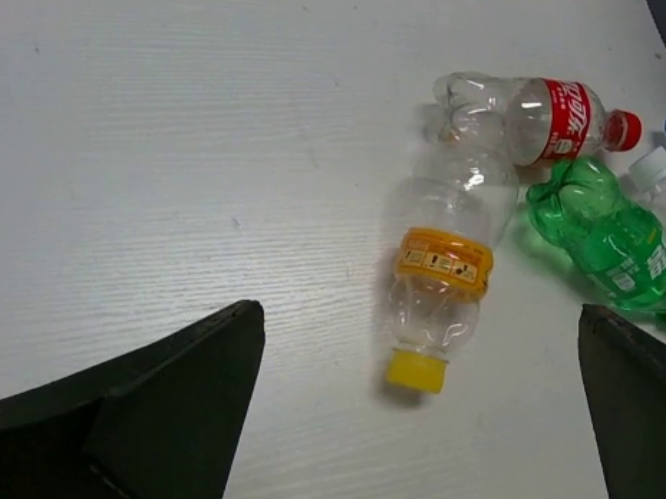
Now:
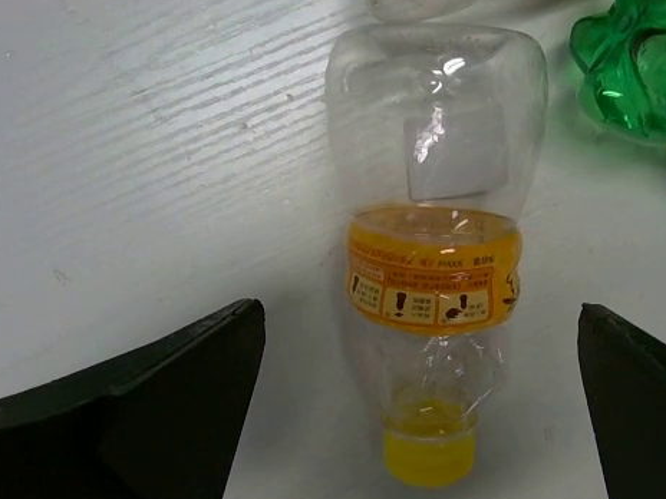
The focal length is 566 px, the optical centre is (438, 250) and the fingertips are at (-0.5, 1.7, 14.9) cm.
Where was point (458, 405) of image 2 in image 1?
[443, 335]
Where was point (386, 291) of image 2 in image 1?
[427, 254]
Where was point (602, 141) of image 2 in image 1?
[534, 256]
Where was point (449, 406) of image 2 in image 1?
[439, 337]
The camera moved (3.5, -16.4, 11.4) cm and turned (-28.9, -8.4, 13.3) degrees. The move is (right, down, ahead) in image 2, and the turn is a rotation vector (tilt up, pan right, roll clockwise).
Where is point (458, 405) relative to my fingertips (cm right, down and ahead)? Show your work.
In image 1: (443, 335)
Lens distortion: small
With the camera's turn undone = (443, 335) rotated by (28.9, 8.4, -13.3) degrees = (516, 27)
Shift in y = 27 − 405 = -378 px
Pixels from centre = 27 − 250 = -223 px
Depth = (focal length × move down − pixels from centre × move ahead) ÷ shift = (566 × (-16.4) − (-223) × 11.4) ÷ (-378) = (-9282.4 − (-2542.2)) ÷ (-378) = -6740.2 ÷ (-378) = 17.8 cm
Right of the camera = (x − centre x) × depth ÷ focal length = (458 − 438) × 17.8 ÷ 566 = 0.6 cm
Down from the camera = (y − centre y) × depth ÷ focal length = (405 − 250) × 17.8 ÷ 566 = 4.9 cm
From the fingertips = (right, down, depth) − fingertips = (0.6, 4.9, 17.8) − (-0.5, 1.7, 14.9) = (1.1, 3.2, 2.9) cm
Is that point where the fingertips would close? no
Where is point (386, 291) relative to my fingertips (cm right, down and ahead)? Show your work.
In image 1: (427, 254)
Lens distortion: small
With the camera's turn undone = (427, 254) rotated by (28.9, 8.4, -13.3) degrees = (480, -64)
Shift in y = -64 − 291 = -355 px
Pixels from centre = -64 − 250 = -314 px
Depth = (focal length × move down − pixels from centre × move ahead) ÷ shift = (566 × (-16.4) − (-314) × 11.4) ÷ (-355) = (-9282.4 − (-3579.6)) ÷ (-355) = -5702.8 ÷ (-355) = 16.1 cm
Right of the camera = (x − centre x) × depth ÷ focal length = (386 − 438) × 16.1 ÷ 566 = -1.5 cm
Down from the camera = (y − centre y) × depth ÷ focal length = (291 − 250) × 16.1 ÷ 566 = 1.2 cm
From the fingertips = (right, down, depth) − fingertips = (-1.5, 1.2, 16.1) − (-0.5, 1.7, 14.9) = (-1.0, -0.5, 1.2) cm
Is that point where the fingertips would close? maybe
